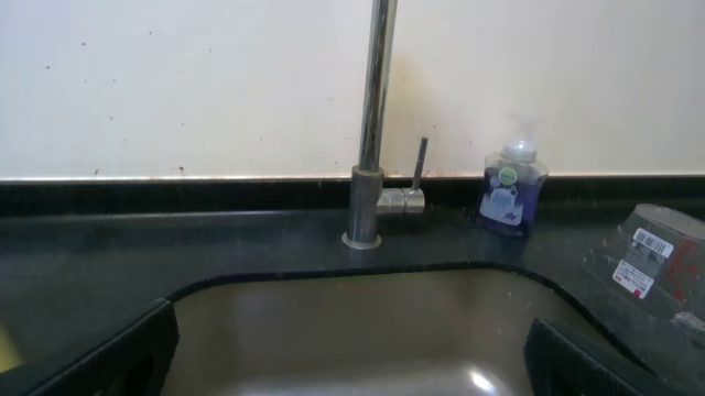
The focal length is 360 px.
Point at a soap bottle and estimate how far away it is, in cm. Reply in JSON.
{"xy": [514, 174], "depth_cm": 47.2}
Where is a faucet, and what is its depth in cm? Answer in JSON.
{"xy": [376, 201], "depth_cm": 42.1}
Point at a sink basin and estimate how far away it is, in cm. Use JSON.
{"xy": [416, 333], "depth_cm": 42.8}
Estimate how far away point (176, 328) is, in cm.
9.9
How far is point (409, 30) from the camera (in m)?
0.46
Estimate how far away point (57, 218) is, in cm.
44.8
